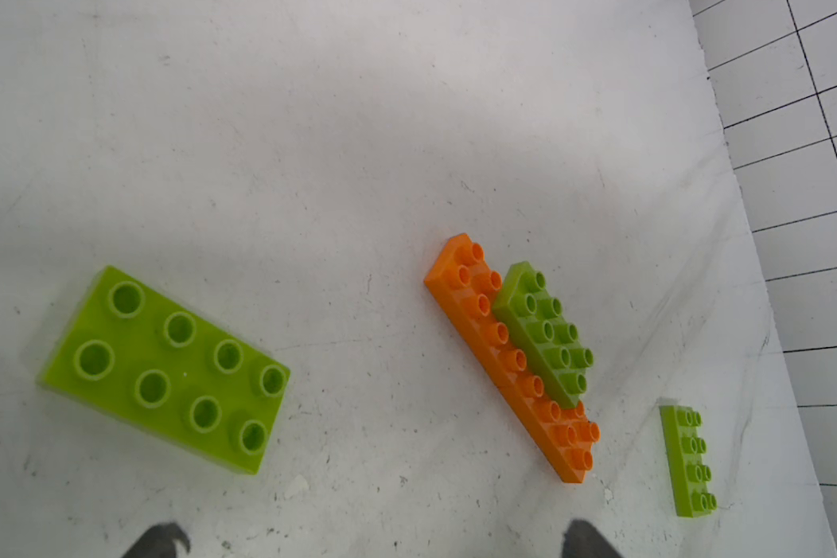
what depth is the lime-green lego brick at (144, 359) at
14.3 centimeters
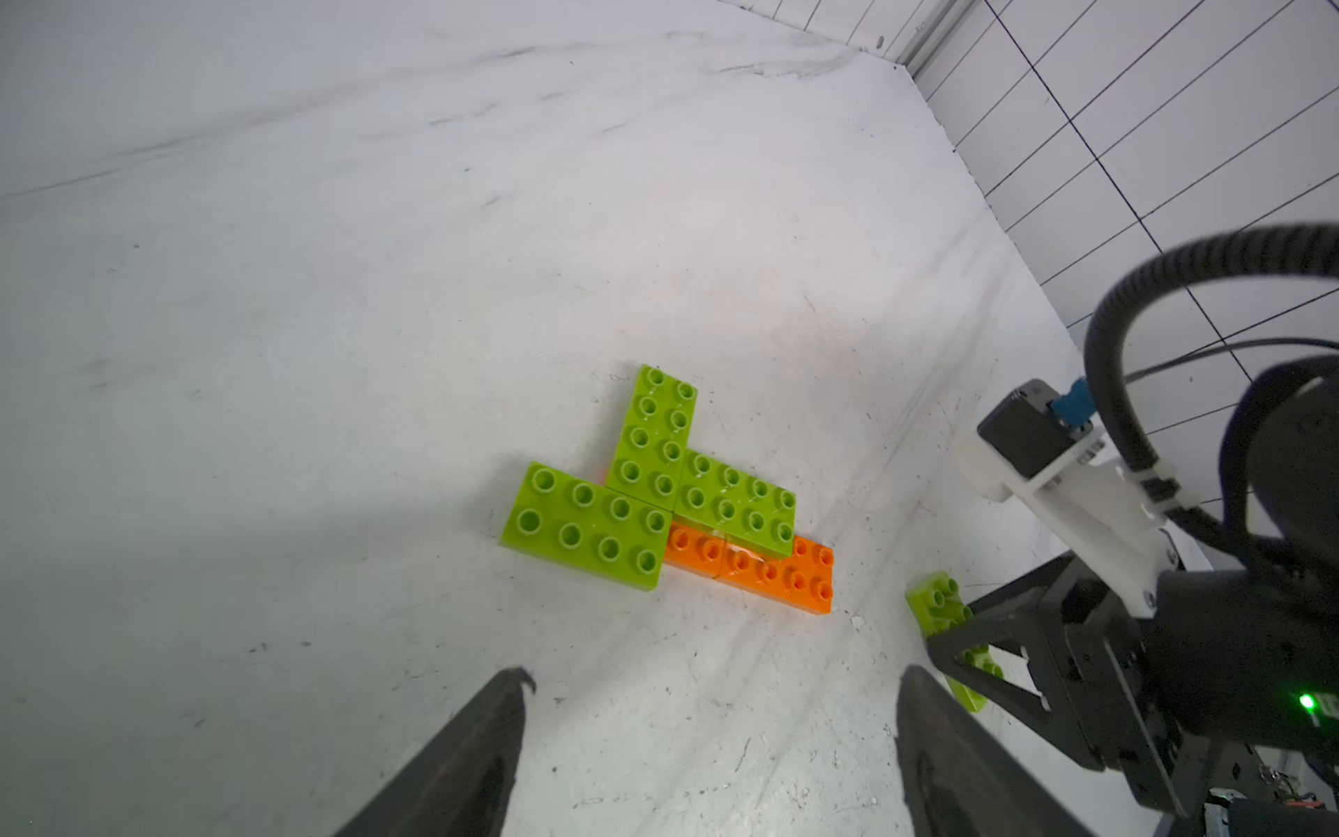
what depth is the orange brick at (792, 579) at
22.4 centimeters
